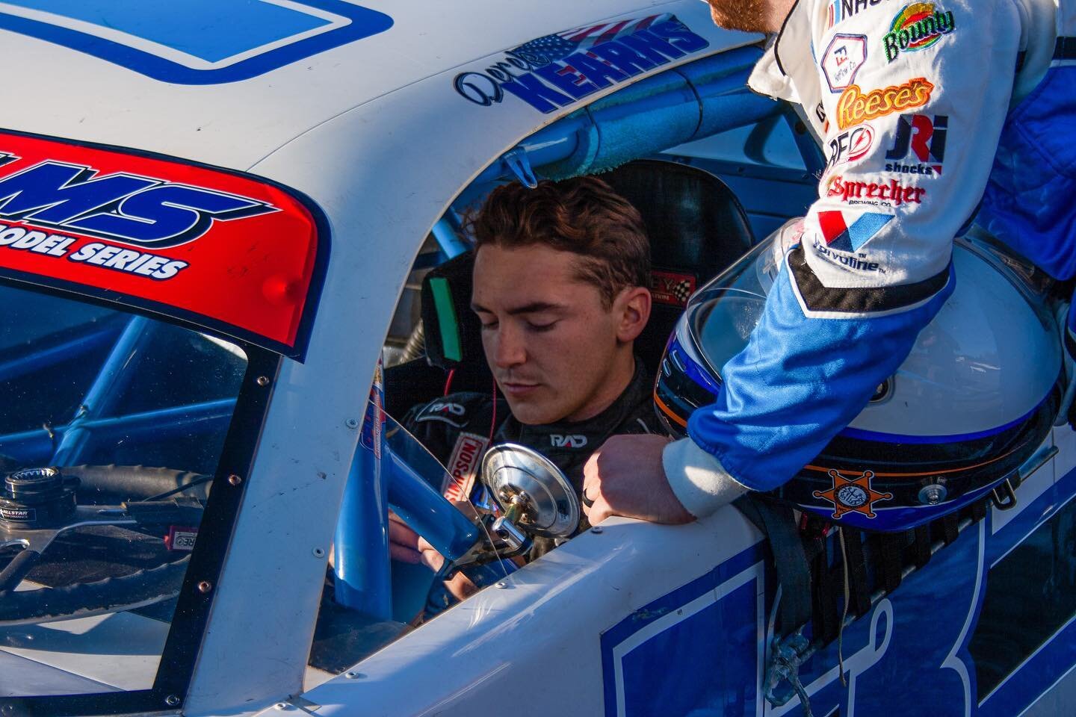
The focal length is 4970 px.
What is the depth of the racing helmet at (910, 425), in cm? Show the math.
Edge pixels: (656, 373), (1067, 373)
Real size ≈ 35.9 cm
Apparent size = 1067 - 656 = 411 px
Depth = focal length · real size / apparent size = 4970 · 35.9 / 411 = 434.1 cm
